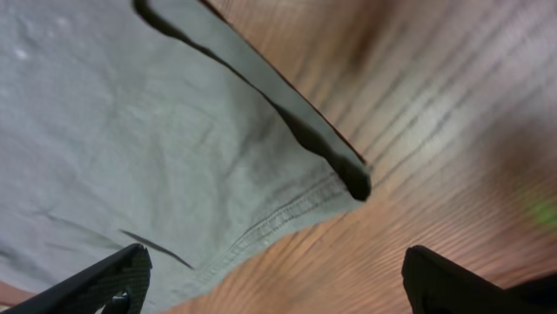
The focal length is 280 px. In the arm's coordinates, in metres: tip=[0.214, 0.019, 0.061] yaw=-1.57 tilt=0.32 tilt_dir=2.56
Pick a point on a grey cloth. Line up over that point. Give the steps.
Grey cloth: pixel (171, 153)
Where the gripper would land: (300, 137)
Gap right in the picture ≈ -0.080 m
Gap up in the picture ≈ -0.024 m
Picture right, in the arm's axes = (cos(yaw), sin(yaw)) = (cos(-1.57), sin(-1.57)) = (0.001, -1.000)
Picture up, in the arm's axes = (-sin(yaw), cos(yaw)) = (1.000, 0.001)
Move = gap right × picture right + gap up × picture up = -0.080 × (0.001, -1.000) + (-0.024) × (1.000, 0.001) = (-0.024, 0.080) m
Goal = tip + move = (0.214, 0.019) + (-0.024, 0.080) = (0.190, 0.099) m
Length of the move = √((-0.024)² + 0.080²) = 0.084 m
Lined up before the move (within 0.02 m)? 0.084 ≥ 0.02, so no
